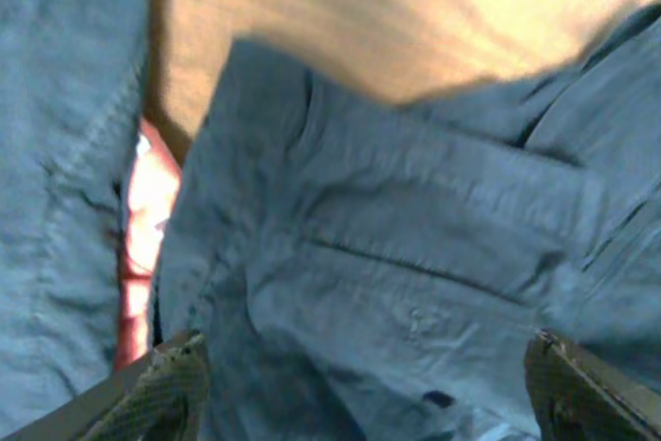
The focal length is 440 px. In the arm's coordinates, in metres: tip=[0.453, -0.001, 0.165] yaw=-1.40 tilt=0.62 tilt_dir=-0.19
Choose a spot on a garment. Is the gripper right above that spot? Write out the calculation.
Garment: pixel (41, 16)
Spot straight below the gripper: (300, 290)
Gap right in the image ≈ -0.133 m
Gap up in the image ≈ 0.137 m
Image right, in the arm's axes = (cos(yaw), sin(yaw)) = (cos(-1.40), sin(-1.40)) = (0.170, -0.985)
Image up, in the arm's axes = (-sin(yaw), cos(yaw)) = (0.985, 0.170)
Move = gap right × image right + gap up × image up = -0.133 × (0.170, -0.985) + 0.137 × (0.985, 0.170) = (0.112, 0.154) m
New position = tip + move = (0.453, -0.001) + (0.112, 0.154) = (0.565, 0.153) m
Length of the move = √(0.112² + 0.154²) = 0.190 m
Lined up (within 0.02 m)? 0.190 ≥ 0.02, so no
